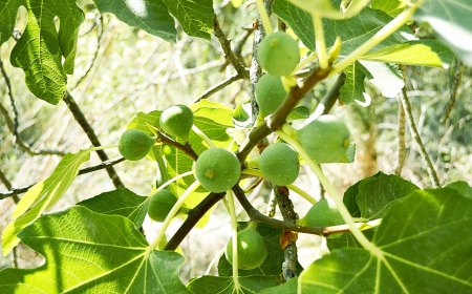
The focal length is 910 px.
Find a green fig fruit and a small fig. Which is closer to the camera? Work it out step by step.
Green fig fruit: pixel (134, 144), depth ~ 69.9 cm
Small fig: pixel (217, 169), depth ~ 61.7 cm
Comparison: 61.7 < 69.9
Answer: small fig
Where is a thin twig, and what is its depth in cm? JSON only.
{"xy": [416, 133], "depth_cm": 106.0}
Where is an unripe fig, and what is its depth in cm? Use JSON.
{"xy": [326, 140], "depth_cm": 56.4}
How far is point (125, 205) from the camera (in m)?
0.772
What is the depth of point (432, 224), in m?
0.563
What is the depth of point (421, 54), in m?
0.627
